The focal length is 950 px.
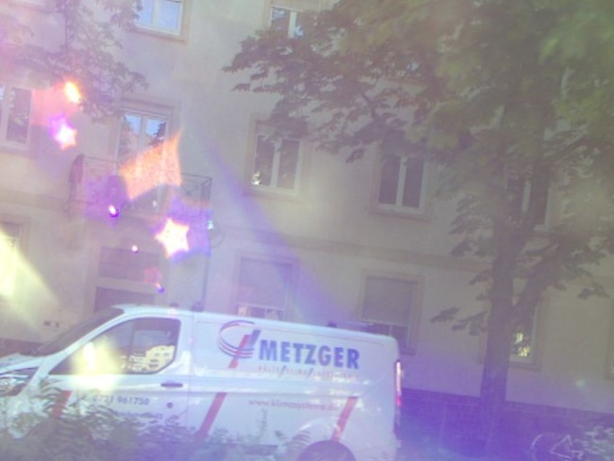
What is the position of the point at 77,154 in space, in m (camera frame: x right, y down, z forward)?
(-5.05, -1.61, 20.72)

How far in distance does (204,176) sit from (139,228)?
6.23 ft

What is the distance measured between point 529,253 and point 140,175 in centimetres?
924

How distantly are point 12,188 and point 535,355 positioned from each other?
1258 centimetres

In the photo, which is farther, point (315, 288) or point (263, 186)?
point (263, 186)

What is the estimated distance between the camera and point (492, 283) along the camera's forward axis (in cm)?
2289

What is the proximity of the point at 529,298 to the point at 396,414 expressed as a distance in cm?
899

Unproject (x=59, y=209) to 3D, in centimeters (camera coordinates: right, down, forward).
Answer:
(-542, -45, 2046)

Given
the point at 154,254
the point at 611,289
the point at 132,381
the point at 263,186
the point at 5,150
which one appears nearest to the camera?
the point at 132,381

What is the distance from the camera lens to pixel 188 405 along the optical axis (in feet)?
32.1

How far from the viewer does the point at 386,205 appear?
2290 centimetres

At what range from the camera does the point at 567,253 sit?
61.6 feet

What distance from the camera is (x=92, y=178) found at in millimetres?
20799

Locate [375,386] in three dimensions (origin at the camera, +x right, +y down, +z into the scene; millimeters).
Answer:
(750, 1675, 10590)

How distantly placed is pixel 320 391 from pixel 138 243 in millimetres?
11506

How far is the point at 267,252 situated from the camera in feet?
71.9

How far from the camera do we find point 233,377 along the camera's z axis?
32.8 feet

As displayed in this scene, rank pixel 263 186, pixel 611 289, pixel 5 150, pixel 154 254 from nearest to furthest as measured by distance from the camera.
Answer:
pixel 5 150 → pixel 154 254 → pixel 611 289 → pixel 263 186

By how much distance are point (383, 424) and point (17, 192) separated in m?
12.2

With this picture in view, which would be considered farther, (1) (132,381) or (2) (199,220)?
(2) (199,220)

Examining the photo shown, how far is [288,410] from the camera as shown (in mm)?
10146

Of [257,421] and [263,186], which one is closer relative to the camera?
[257,421]

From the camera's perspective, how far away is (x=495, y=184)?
7.62 meters
